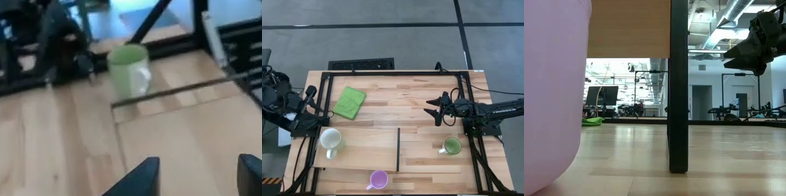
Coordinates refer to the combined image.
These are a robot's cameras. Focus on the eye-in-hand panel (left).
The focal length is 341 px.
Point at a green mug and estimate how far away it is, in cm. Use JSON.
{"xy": [129, 69], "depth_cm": 70.1}
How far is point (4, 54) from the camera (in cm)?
57.3
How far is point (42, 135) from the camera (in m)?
0.700
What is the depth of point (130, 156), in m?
0.422
